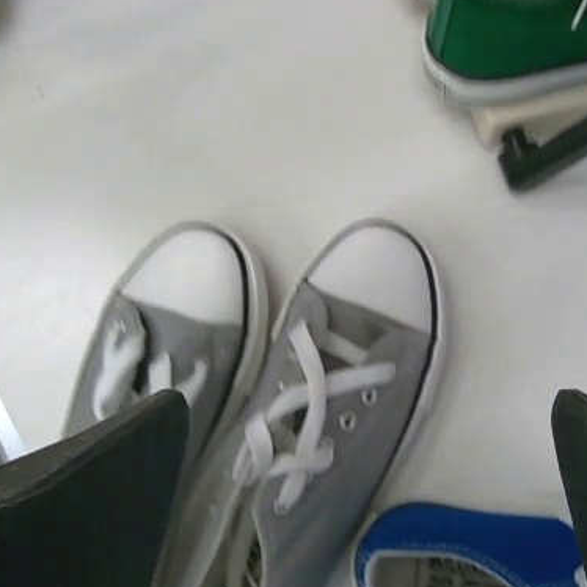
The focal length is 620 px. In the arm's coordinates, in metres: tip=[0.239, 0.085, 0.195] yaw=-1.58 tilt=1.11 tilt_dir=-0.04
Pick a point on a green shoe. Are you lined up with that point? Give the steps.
Green shoe: pixel (528, 22)
Where the gripper would land if it went straight down: (353, 439)
Gap right in the picture: about 0.086 m
Gap up in the picture: about 0.208 m
Picture right, in the arm's axes = (cos(yaw), sin(yaw)) = (cos(-1.58), sin(-1.58)) = (-0.009, -1.000)
Picture up, in the arm's axes = (-sin(yaw), cos(yaw)) = (1.000, -0.009)
Move = gap right * picture right + gap up * picture up = 0.086 * (-0.009, -1.000) + 0.208 * (1.000, -0.009) = (0.207, -0.088) m
Goal = tip + move = (0.239, 0.085) + (0.207, -0.088) = (0.446, -0.003) m
Distance to move = sqrt(0.207^2 + (-0.088)^2) = 0.225 m
Lined up (within 0.02 m)? 0.225 >= 0.02, so no
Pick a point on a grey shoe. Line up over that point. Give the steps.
Grey shoe: pixel (280, 499)
Where the gripper would land if it went straight down: (353, 439)
Gap right in the picture: about -0.031 m
Gap up in the picture: about -0.026 m
Picture right, in the arm's axes = (cos(yaw), sin(yaw)) = (cos(-1.58), sin(-1.58)) = (-0.009, -1.000)
Picture up, in the arm's axes = (-sin(yaw), cos(yaw)) = (1.000, -0.009)
Move = gap right * picture right + gap up * picture up = -0.031 * (-0.009, -1.000) + (-0.026) * (1.000, -0.009) = (-0.026, 0.031) m
Goal = tip + move = (0.239, 0.085) + (-0.026, 0.031) = (0.213, 0.116) m
Distance to move = sqrt((-0.026)^2 + 0.031^2) = 0.040 m
Lined up already (within 0.02 m)? 0.040 >= 0.02, so no
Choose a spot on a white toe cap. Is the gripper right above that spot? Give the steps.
White toe cap: pixel (374, 269)
Where the gripper would land if it went straight down: (353, 439)
Gap right in the picture: about 0.010 m
Gap up in the picture: about 0.087 m
Picture right, in the arm's axes = (cos(yaw), sin(yaw)) = (cos(-1.58), sin(-1.58)) = (-0.009, -1.000)
Picture up, in the arm's axes = (-sin(yaw), cos(yaw)) = (1.000, -0.009)
Move = gap right * picture right + gap up * picture up = 0.010 * (-0.009, -1.000) + 0.087 * (1.000, -0.009) = (0.087, -0.011) m
Goal = tip + move = (0.239, 0.085) + (0.087, -0.011) = (0.326, 0.074) m
Distance to move = sqrt(0.087^2 + (-0.011)^2) = 0.088 m
Lined up (within 0.02 m)? 0.088 >= 0.02, so no
